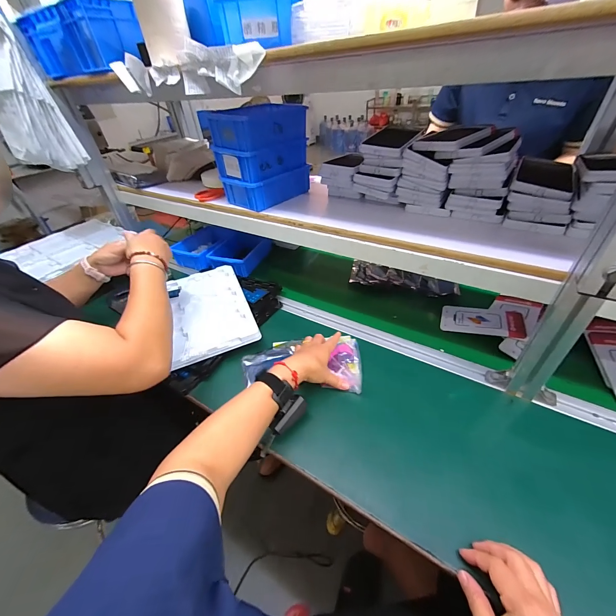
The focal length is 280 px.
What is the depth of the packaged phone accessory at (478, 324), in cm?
63.9
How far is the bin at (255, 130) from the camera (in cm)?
61.2
